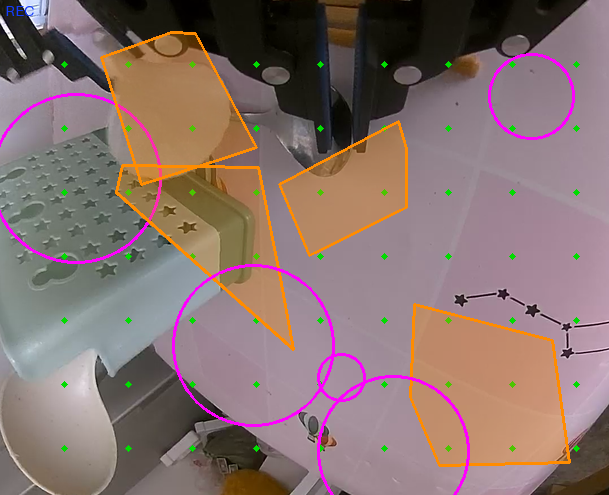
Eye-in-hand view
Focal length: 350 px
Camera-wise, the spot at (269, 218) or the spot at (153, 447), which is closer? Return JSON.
{"value": "spot at (269, 218)"}
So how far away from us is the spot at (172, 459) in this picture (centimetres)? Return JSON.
{"value_cm": 164.1}
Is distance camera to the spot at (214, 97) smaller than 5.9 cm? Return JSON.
{"value": false}
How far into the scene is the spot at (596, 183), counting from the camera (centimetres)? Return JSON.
{"value_cm": 8.0}
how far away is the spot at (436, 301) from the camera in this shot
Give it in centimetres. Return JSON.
{"value_cm": 13.9}
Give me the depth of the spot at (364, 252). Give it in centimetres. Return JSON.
{"value_cm": 15.2}
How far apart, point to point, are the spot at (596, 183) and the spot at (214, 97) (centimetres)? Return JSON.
{"value_cm": 15.7}
